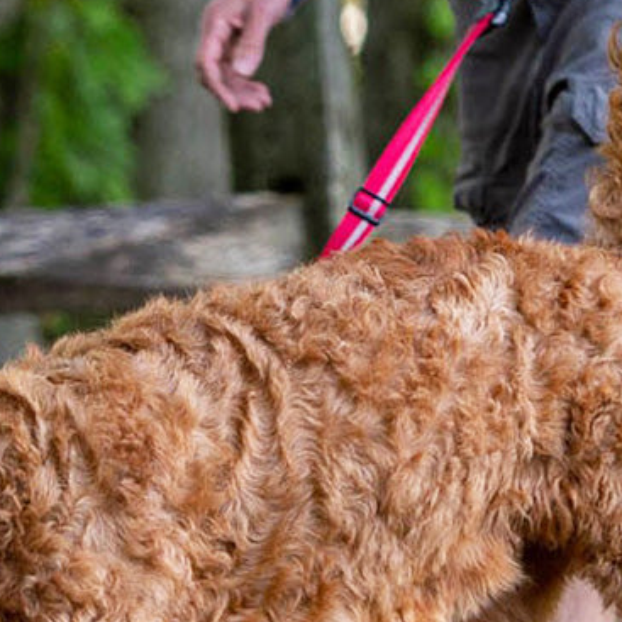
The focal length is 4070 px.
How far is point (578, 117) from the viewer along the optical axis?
7.42m

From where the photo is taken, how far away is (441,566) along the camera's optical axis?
6.49m

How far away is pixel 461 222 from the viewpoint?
37.8 feet

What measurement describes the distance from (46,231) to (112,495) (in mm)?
4529

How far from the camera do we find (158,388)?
6240 millimetres

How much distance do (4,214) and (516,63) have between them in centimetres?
272

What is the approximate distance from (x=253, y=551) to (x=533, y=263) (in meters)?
0.76

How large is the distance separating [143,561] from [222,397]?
0.37 meters

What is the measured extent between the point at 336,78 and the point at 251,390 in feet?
16.0

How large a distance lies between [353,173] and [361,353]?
4826mm

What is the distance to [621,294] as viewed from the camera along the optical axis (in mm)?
6653

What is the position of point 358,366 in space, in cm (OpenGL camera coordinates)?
(7, -9, -638)

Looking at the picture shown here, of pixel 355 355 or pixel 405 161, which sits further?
pixel 405 161

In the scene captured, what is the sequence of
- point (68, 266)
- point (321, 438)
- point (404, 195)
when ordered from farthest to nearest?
point (404, 195)
point (68, 266)
point (321, 438)

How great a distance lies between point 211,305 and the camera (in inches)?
257

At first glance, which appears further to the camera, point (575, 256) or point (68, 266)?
point (68, 266)

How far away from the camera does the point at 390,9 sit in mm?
15664

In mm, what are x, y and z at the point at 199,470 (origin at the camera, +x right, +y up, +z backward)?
(-170, -242, -6166)

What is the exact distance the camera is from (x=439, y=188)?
1546 cm

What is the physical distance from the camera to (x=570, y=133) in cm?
752

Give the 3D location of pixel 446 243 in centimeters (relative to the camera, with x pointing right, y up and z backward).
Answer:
(22, 11, -670)

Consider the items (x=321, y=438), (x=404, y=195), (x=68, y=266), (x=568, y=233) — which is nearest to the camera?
(x=321, y=438)

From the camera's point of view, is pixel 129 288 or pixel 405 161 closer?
pixel 405 161
